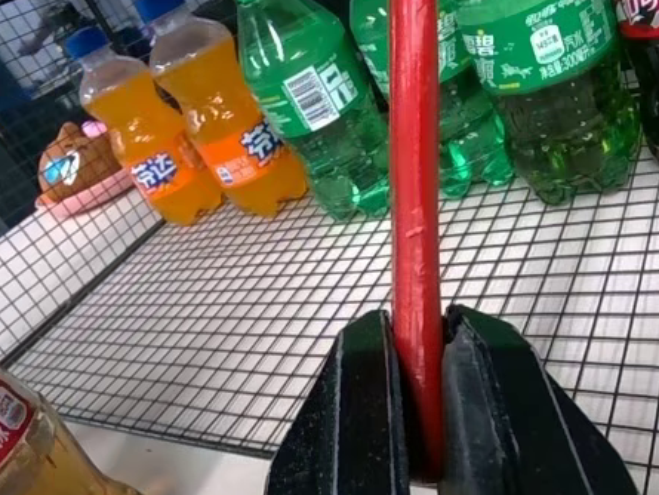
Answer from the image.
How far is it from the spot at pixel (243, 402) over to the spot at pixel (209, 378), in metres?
About 0.035 metres

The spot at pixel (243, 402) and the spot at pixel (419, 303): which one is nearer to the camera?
The spot at pixel (419, 303)

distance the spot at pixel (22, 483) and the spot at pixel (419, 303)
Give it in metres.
About 0.149 metres

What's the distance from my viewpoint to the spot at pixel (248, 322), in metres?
About 0.322 metres

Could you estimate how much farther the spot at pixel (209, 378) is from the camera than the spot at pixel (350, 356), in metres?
About 0.214 metres

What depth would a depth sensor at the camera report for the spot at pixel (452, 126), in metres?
About 0.312 metres

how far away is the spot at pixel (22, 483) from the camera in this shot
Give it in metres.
About 0.169 metres

